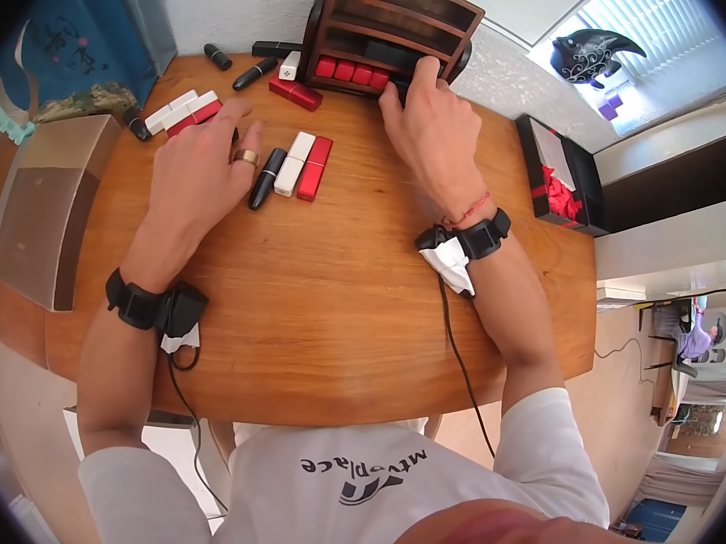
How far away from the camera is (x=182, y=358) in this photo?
235 millimetres

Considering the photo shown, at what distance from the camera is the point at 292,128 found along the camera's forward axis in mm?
304

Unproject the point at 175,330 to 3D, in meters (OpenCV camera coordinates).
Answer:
(-0.171, 0.053, 0.209)

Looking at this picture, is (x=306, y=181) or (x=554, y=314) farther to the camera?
(x=554, y=314)

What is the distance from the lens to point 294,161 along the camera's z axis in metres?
0.275

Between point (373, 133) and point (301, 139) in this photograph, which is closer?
point (301, 139)

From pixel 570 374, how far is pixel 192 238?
2.068 ft

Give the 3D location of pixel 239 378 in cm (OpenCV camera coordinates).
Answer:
(-12.9, 11.1, 25.5)

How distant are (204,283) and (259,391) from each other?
5.00 inches

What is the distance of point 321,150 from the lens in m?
0.287

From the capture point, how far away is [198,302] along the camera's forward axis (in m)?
0.220

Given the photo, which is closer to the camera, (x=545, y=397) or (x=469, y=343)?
(x=545, y=397)

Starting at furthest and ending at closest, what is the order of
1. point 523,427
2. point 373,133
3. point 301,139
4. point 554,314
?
point 554,314
point 373,133
point 301,139
point 523,427

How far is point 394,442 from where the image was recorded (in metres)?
0.283

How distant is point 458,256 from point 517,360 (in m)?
0.147

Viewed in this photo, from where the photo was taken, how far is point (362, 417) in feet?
0.947

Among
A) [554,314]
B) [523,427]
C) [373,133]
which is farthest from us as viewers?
[554,314]

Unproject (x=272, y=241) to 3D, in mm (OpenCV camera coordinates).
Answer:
(-95, -32, 282)

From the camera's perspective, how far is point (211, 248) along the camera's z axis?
26.3cm

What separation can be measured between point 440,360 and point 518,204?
276 mm

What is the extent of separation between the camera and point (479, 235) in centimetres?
26.2

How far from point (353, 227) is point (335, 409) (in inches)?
8.09

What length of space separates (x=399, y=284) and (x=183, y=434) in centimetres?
49.6
